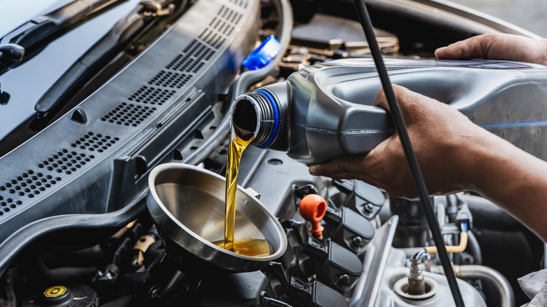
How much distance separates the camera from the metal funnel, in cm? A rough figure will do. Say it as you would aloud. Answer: seventy-six centimetres
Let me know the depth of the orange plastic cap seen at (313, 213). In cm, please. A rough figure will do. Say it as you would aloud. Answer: eighty-three centimetres
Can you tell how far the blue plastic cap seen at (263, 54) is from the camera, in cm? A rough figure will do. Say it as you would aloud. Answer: one hundred three centimetres
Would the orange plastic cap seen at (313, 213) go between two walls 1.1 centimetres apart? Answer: no
